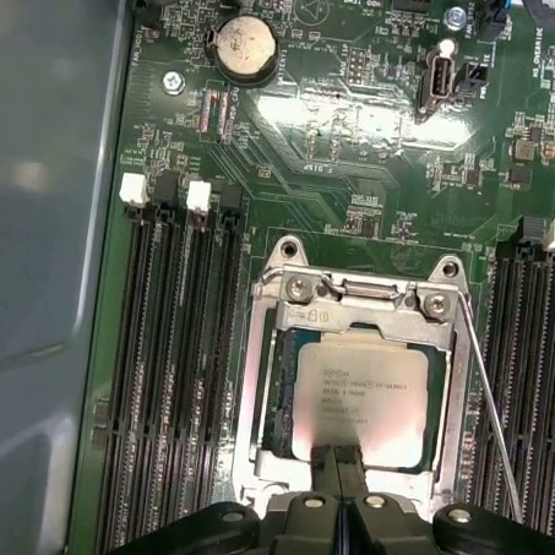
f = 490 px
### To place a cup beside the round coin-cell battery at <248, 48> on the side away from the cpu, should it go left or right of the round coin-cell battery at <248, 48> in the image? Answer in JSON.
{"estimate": "left"}

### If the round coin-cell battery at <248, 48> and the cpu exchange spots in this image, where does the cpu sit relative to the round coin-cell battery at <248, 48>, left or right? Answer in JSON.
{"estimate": "left"}

